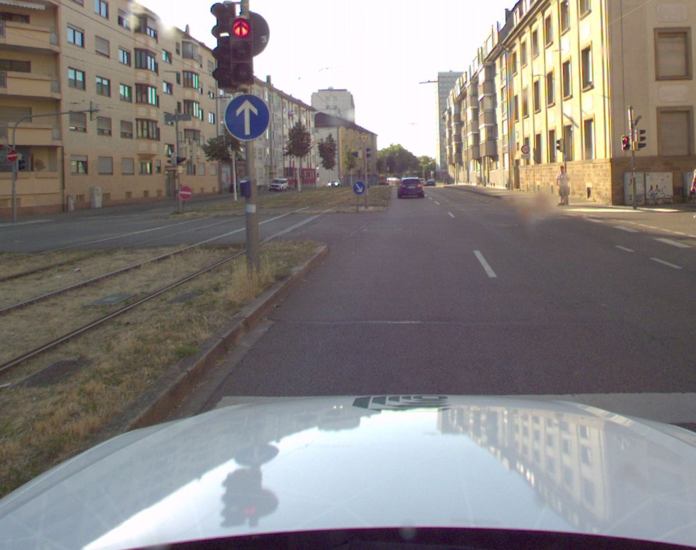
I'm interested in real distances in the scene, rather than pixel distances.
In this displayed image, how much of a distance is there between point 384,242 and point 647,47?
17.7m

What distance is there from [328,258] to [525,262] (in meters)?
3.51

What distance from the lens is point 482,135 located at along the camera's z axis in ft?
175

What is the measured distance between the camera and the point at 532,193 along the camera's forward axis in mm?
36419

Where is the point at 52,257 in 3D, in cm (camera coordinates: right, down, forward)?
(-593, -44, 1244)

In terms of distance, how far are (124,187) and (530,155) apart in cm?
2980

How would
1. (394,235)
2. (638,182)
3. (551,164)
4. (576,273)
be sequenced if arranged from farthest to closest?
(551,164)
(638,182)
(394,235)
(576,273)

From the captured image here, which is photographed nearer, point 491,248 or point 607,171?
point 491,248

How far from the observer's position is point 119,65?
42771 millimetres

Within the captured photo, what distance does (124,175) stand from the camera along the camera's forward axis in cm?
4431

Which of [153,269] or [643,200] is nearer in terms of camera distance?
[153,269]

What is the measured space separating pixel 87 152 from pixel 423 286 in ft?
122

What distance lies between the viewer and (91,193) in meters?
39.8

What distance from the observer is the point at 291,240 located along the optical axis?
525 inches

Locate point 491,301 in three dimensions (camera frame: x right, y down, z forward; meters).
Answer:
(1.75, 0.30, 6.95)

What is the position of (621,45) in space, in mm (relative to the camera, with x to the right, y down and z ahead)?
(11814, -9602, 22803)

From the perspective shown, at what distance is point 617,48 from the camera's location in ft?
74.9

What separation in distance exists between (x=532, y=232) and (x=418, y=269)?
6.30 m

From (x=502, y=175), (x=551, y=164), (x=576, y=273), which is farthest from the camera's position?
(x=502, y=175)

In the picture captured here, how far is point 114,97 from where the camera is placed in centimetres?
4236

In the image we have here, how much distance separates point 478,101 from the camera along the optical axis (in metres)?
59.9

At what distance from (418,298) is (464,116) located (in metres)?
70.8

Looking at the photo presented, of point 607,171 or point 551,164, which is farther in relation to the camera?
point 551,164
